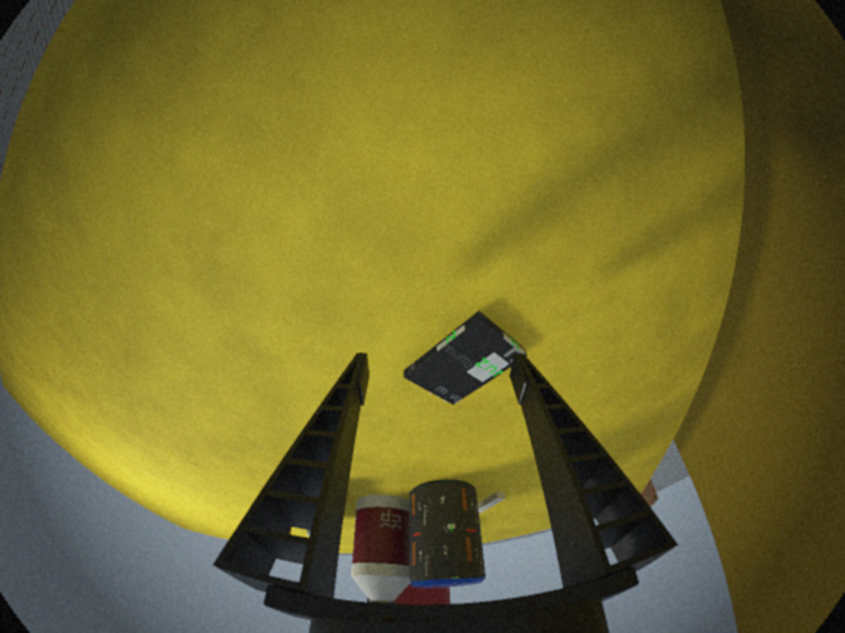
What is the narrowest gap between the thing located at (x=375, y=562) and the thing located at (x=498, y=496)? approximately 3.1 inches
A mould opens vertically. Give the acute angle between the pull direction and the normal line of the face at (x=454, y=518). approximately 90°
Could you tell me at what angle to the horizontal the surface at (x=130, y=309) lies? approximately 0°
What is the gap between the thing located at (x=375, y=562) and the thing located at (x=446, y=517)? approximately 0.5 inches
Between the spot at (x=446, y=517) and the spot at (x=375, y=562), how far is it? approximately 3.8 inches
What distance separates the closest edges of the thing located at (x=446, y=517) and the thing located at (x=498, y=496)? approximately 1.2 inches
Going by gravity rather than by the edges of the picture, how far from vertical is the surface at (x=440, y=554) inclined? approximately 0°
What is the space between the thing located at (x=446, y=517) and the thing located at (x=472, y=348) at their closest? approximately 5.4 inches
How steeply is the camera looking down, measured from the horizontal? approximately 52°
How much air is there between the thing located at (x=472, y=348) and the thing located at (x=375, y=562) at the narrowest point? approximately 7.8 inches
